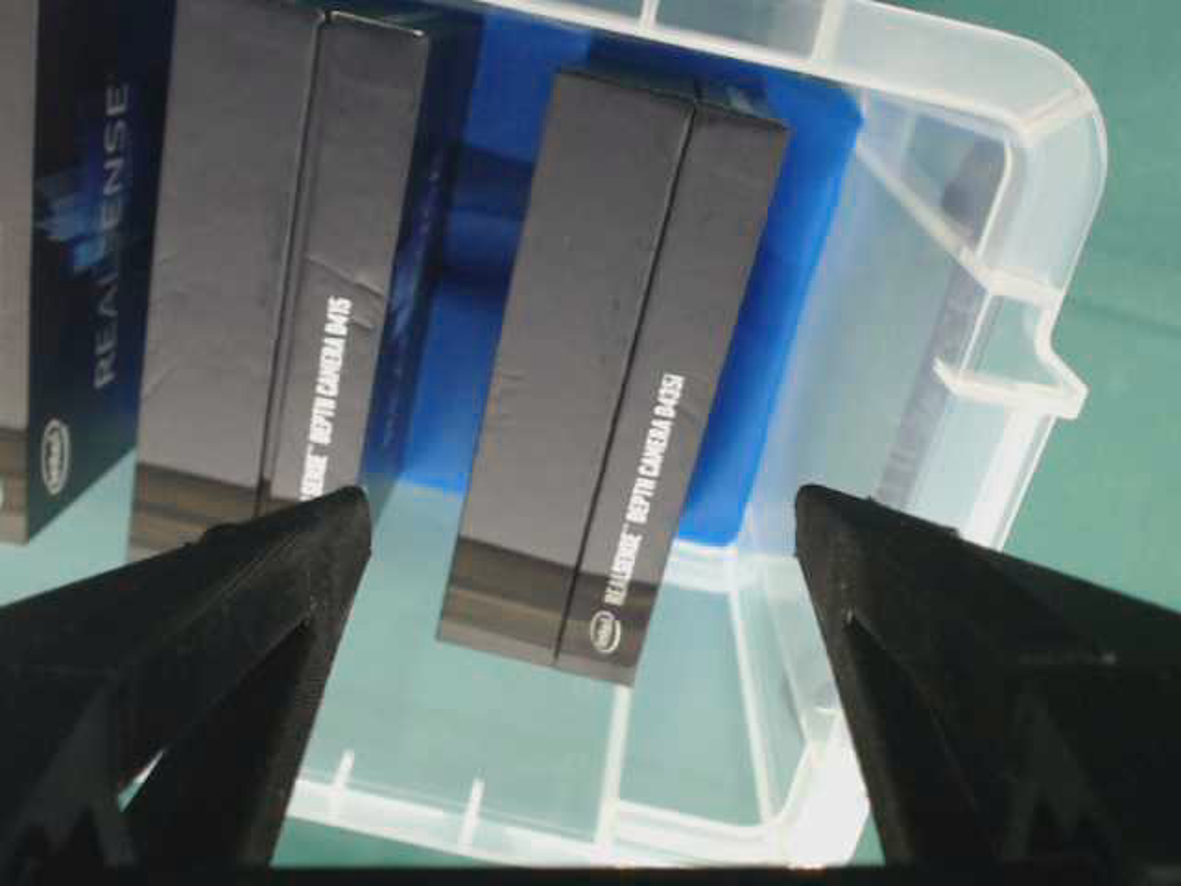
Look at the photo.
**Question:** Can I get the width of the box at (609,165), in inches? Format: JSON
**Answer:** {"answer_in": 1.2}

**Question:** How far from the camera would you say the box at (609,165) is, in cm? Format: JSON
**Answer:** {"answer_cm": 26.1}

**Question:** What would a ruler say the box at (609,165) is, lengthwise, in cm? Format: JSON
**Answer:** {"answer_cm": 14.1}

